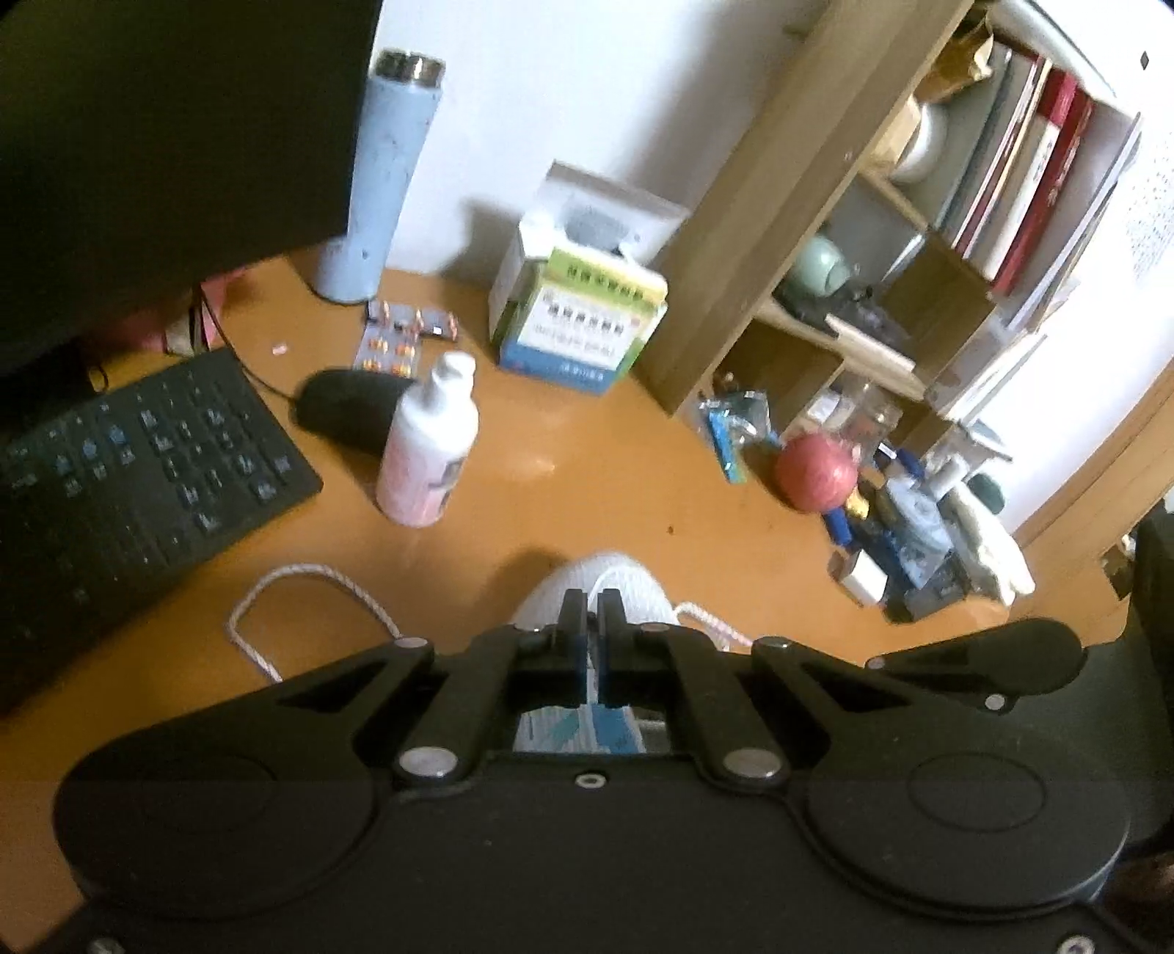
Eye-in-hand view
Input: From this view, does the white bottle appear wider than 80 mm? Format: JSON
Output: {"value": false}
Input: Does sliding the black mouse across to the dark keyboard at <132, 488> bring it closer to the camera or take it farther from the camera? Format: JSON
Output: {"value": "closer"}
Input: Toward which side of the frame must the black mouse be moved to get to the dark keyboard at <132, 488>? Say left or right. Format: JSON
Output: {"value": "left"}
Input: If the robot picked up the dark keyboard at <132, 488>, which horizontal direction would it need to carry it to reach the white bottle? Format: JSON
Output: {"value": "right"}
